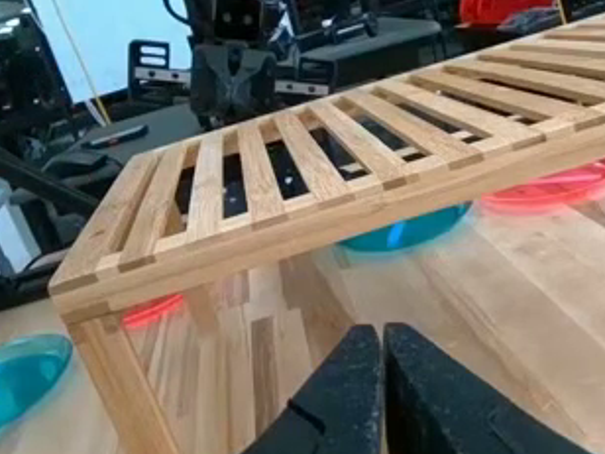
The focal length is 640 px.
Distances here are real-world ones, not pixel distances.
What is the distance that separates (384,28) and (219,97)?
732 millimetres

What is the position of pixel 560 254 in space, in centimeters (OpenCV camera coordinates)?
(20.8, 2.2, 50.5)

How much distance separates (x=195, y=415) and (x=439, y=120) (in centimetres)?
26.0

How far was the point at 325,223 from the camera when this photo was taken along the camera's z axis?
9.98 inches

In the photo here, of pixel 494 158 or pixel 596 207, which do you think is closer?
pixel 494 158

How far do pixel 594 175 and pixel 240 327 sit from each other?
38.1 cm

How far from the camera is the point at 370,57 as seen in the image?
1077 mm

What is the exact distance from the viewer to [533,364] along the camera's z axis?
0.387m

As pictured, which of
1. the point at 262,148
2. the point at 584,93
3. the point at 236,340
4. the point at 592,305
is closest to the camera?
the point at 584,93

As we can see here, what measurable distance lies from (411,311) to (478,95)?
0.196 meters

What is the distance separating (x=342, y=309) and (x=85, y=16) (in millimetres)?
3039

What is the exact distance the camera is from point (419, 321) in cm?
47.0

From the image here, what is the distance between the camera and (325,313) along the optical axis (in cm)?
52.3

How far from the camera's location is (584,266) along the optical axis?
1.572 ft

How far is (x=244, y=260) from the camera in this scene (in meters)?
0.255

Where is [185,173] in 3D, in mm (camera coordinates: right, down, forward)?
(-76, -35, 422)

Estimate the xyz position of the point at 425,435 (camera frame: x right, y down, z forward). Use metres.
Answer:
(0.014, 0.024, 0.074)

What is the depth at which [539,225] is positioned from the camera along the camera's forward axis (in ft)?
1.854

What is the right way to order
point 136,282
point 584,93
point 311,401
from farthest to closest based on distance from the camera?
point 584,93, point 136,282, point 311,401

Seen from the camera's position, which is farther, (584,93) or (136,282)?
(584,93)

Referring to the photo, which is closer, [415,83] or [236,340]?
[415,83]

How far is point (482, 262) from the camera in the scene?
52.8cm

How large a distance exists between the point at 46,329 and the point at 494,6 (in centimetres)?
261.6
